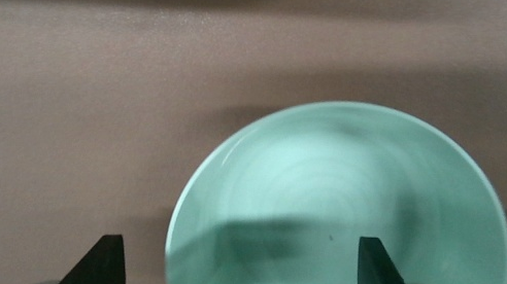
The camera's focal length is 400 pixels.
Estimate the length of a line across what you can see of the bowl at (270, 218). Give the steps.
Physical size ≈ 12.3 cm
Edge pixels: (166, 263), (493, 190)
Size in the image = sqrt((493 - 166)^2 + (263 - 190)^2) = 335 px
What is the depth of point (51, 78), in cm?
17.2
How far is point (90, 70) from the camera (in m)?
0.171
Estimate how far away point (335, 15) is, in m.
0.166
